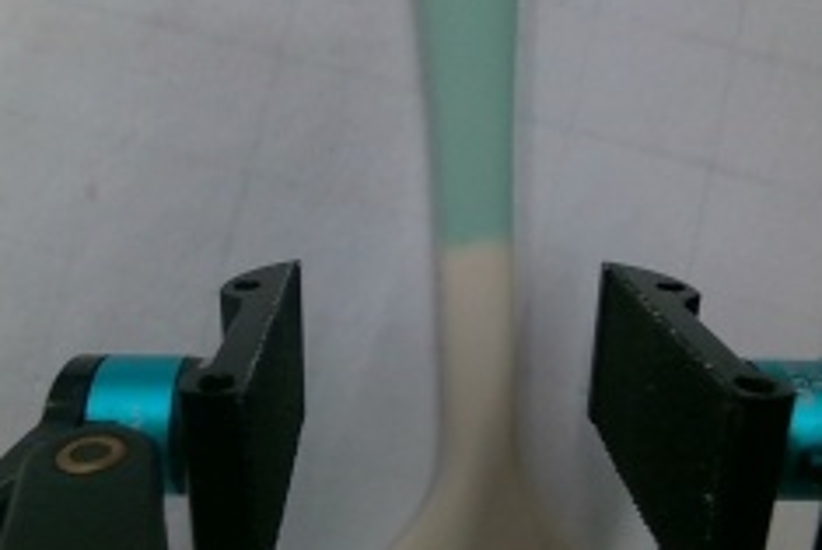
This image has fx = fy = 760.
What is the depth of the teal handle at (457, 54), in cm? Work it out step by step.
Physical size ~ 1.6 cm
Opposite edges: (421, 54), (515, 54)
Size in the image = 515 - 421 = 94 px
Depth = focal length * physical size / size in the image = 760 * 1.6 / 94 = 12.9 cm
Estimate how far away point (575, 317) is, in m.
0.123
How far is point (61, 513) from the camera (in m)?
0.060
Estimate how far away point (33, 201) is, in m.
0.121
